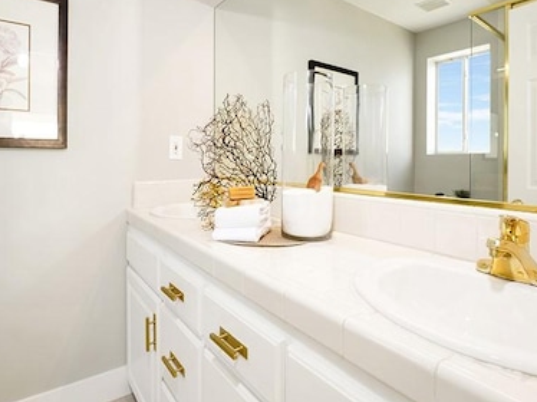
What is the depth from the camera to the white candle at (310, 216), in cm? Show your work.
Opposite edges: (307, 188), (307, 240)
Real size across the line of sight ≈ 16.1 cm
Size in the image = 240 − 188 = 52 px
Focal length ≈ 360 px
Distance from the camera = focal length × real size ÷ size in the image = 360 × 16.1 ÷ 52 = 111.5 cm
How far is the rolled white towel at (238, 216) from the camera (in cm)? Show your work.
Opposite edges: (213, 215), (270, 213)
Real size across the line of sight ≈ 17.1 cm
Size in the image = √((270 − 213)² + (215 − 213)²) = 57 px
Distance from the camera = focal length × real size ÷ size in the image = 360 × 17.1 ÷ 57 = 108.0 cm
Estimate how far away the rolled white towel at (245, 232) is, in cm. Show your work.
Opposite edges: (211, 236), (270, 229)
Real size across the line of sight ≈ 17.6 cm
Size in the image = √((270 − 211)² + (236 − 229)²) = 59 px
Distance from the camera = focal length × real size ÷ size in the image = 360 × 17.6 ÷ 59 = 107.4 cm
